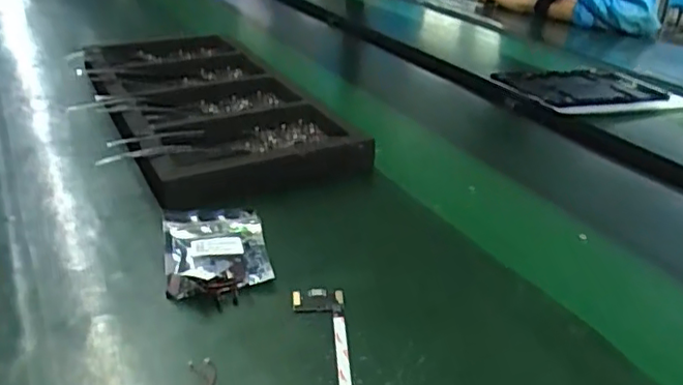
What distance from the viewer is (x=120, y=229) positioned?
1.904 ft

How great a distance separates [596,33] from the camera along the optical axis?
1.68 m

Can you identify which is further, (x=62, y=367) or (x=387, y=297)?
(x=387, y=297)

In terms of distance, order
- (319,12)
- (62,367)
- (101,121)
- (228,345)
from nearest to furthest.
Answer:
(62,367)
(228,345)
(101,121)
(319,12)

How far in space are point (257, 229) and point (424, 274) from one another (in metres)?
0.16

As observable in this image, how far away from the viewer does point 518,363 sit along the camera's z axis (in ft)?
1.40

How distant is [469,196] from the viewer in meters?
0.68

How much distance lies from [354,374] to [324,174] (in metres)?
0.28

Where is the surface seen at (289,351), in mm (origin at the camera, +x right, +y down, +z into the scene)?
(-35, 105, 431)

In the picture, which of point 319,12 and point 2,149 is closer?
point 2,149

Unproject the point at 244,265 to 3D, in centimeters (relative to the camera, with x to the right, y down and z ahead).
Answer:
(-7.6, 5.7, 50.8)

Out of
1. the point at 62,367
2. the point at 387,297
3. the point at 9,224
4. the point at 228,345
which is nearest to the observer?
the point at 62,367

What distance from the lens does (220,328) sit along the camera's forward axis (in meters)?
0.46

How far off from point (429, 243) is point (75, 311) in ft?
0.90

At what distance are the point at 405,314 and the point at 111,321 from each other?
207 millimetres

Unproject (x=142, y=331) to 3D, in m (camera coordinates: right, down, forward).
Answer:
(-0.136, 0.095, 0.446)

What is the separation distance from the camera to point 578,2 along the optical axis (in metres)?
1.78

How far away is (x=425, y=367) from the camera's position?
16.98 inches

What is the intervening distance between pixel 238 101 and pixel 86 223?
30.9 centimetres

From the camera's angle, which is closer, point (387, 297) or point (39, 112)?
point (387, 297)

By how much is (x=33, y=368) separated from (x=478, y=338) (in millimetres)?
287

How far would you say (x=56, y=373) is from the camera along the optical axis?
1.306 ft

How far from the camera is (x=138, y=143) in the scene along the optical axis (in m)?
0.65
